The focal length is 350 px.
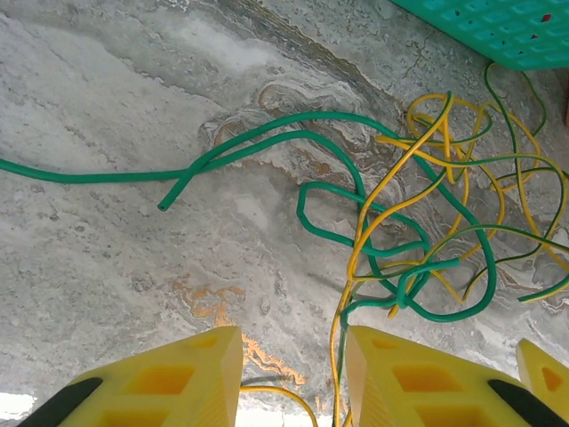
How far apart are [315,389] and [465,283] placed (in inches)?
3.83

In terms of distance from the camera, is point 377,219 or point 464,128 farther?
point 464,128

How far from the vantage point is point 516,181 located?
0.199 metres

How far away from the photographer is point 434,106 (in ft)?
0.572

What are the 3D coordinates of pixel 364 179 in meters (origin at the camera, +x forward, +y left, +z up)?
(0.159, -0.035, 0.016)

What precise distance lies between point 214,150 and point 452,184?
0.123m

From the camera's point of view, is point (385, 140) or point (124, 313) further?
point (385, 140)

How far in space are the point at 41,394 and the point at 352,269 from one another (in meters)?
0.121

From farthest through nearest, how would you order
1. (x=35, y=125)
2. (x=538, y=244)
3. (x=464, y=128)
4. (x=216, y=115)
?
(x=538, y=244) > (x=464, y=128) > (x=216, y=115) > (x=35, y=125)

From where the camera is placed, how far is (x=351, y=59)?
155 mm

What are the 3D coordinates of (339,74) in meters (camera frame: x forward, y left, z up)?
(0.153, -0.022, 0.061)

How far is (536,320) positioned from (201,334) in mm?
213

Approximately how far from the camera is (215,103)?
0.434 feet

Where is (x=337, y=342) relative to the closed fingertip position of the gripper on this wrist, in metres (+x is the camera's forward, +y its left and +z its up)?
(0.061, -0.020, -0.022)

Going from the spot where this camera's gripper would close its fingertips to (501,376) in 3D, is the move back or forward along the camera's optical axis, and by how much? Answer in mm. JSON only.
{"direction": "back", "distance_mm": 29}

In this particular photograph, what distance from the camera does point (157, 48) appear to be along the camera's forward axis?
124 mm

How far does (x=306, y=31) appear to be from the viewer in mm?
147

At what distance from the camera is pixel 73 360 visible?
11.5 centimetres

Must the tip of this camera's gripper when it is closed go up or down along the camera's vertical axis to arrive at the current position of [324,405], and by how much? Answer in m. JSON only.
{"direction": "down", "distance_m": 0.049}

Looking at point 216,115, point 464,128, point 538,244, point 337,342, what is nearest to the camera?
point 216,115

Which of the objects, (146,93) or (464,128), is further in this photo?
(464,128)

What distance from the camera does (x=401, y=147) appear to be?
16.4 centimetres

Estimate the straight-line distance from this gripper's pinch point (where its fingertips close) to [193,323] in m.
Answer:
0.053

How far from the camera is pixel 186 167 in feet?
0.422

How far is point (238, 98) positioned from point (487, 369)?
11.7 centimetres

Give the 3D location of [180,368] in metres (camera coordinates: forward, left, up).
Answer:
(0.071, 0.022, -0.032)

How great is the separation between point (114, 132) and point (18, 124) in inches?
1.08
